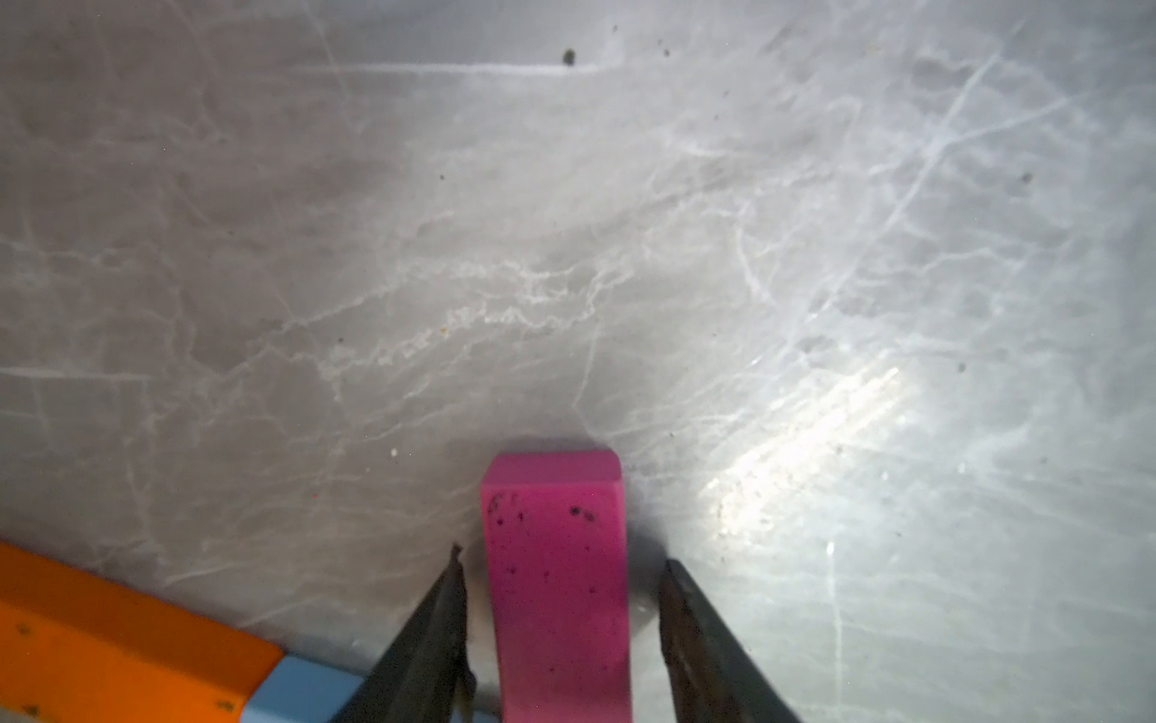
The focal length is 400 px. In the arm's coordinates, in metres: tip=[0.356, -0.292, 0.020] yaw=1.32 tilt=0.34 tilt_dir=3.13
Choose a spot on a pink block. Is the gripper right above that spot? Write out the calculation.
Pink block: at (553, 500)
Going straight down, the gripper lands at: (567, 584)
Gap right in the picture ~ -0.001 m
Gap up in the picture ~ 0.025 m
Picture right, in the arm's axes = (cos(yaw), sin(yaw)) = (cos(1.32), sin(1.32)) = (0.248, 0.969)
Picture up, in the arm's axes = (-sin(yaw), cos(yaw)) = (-0.969, 0.248)
Move = gap right * picture right + gap up * picture up = -0.001 * (0.248, 0.969) + 0.025 * (-0.969, 0.248) = (-0.024, 0.005) m
New position = tip + move = (0.356, -0.292) + (-0.024, 0.005) = (0.332, -0.287) m
Length of the move = sqrt((-0.024)**2 + 0.005**2) = 0.025 m
Lined up (within 0.02 m)? 0.025 >= 0.02, so no
